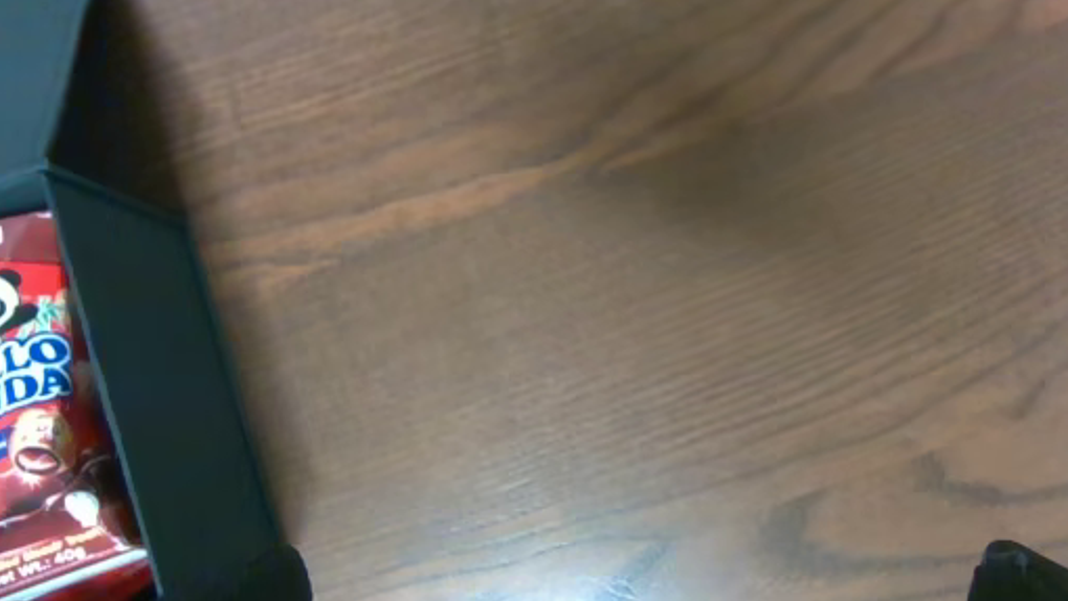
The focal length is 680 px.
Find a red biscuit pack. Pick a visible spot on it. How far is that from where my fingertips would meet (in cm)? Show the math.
Where the fingertips would meet: pixel (635, 595), depth ≈ 9.5 cm
Red biscuit pack: pixel (53, 526), depth ≈ 24.2 cm
Forward = object depth − fingertip depth = 24.2 − 9.5 = 14.7 cm
Right of the fingertips ≈ -21.0 cm
Down from the fingertips ≈ 3.0 cm
Straight-line distance = √(forward² + right² + down²) = √(14.7² + (-21.0)² + 3.0²) = 25.8 cm
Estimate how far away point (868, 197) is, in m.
0.332
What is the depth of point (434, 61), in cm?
34.6
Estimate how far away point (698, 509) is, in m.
0.320
